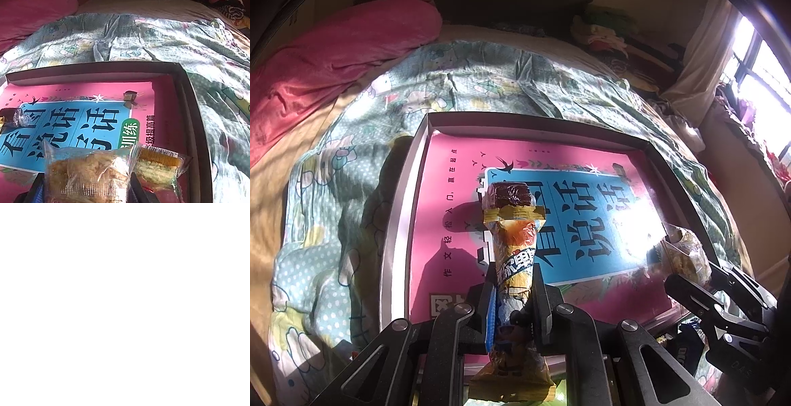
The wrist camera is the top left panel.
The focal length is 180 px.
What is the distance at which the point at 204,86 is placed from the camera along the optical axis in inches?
9.64

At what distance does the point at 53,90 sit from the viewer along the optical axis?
10.58 inches

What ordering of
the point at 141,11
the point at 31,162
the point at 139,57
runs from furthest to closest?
the point at 141,11 > the point at 139,57 > the point at 31,162

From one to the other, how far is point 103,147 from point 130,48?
0.951 feet

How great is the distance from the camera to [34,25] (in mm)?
690

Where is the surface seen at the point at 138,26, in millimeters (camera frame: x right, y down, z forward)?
(44, -208, 475)

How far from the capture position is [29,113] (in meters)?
0.229

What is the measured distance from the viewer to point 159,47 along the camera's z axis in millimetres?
413

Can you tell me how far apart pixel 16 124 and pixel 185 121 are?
0.201 metres

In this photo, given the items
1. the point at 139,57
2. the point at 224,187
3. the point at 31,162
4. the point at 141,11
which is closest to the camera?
the point at 224,187

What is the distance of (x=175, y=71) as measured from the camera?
0.246 m

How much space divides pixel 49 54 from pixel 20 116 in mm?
240

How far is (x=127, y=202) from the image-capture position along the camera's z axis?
0.307 feet

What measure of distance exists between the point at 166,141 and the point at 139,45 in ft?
0.967

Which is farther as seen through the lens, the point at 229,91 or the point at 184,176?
the point at 229,91

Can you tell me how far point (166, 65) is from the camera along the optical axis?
251mm

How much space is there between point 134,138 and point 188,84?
0.302 ft

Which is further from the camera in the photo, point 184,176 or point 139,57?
point 139,57

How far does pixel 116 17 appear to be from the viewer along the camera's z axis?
52.1cm

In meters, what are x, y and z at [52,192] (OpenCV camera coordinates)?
(-0.041, 0.053, 0.090)

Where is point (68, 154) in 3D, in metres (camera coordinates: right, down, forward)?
(-0.036, 0.034, 0.109)

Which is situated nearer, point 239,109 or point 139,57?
point 239,109

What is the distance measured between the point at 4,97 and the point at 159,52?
0.319 metres
